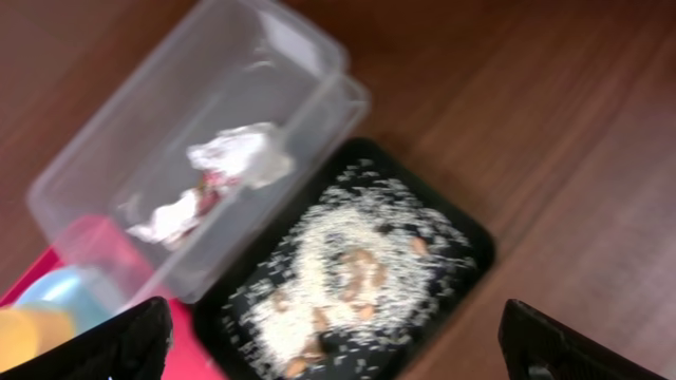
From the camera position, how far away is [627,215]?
325mm

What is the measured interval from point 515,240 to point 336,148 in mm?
209

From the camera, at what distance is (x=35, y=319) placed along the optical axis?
32.1cm

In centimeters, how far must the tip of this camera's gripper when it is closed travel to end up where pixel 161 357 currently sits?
4.8

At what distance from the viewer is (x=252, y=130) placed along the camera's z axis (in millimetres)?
383

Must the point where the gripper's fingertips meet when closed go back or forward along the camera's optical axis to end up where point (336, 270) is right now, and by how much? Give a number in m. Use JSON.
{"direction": "forward", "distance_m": 0.267}

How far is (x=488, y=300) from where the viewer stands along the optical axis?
0.329 m

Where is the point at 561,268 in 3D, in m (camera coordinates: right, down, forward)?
(0.216, 0.076, 0.324)

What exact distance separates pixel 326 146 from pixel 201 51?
17.9 centimetres

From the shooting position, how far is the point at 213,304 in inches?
14.69

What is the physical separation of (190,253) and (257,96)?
0.206m

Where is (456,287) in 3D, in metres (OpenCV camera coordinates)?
(0.120, 0.097, 0.336)

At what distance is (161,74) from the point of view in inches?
14.54

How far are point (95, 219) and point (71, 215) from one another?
1.63 inches

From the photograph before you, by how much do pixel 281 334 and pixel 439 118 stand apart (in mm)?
290

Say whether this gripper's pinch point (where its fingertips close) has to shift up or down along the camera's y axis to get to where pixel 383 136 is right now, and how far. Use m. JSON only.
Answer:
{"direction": "up", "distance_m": 0.095}

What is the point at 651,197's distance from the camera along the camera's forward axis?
325mm

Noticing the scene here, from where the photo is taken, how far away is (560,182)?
344mm

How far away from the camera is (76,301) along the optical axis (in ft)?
1.301

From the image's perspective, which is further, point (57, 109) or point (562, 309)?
point (57, 109)

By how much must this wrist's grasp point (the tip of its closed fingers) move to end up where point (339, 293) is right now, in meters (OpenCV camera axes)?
(0.005, 0.074, 0.260)

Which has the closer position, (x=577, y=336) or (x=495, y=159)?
(x=577, y=336)

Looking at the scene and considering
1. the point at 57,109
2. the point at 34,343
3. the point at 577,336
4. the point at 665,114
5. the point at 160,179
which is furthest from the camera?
the point at 57,109

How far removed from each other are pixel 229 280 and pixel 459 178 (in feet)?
0.891

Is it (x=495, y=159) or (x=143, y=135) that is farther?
(x=143, y=135)

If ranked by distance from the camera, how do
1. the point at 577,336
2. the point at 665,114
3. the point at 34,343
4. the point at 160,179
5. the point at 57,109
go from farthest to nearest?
the point at 57,109 → the point at 160,179 → the point at 665,114 → the point at 34,343 → the point at 577,336

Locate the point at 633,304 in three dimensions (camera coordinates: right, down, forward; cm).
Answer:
(26.9, 10.4, 30.6)
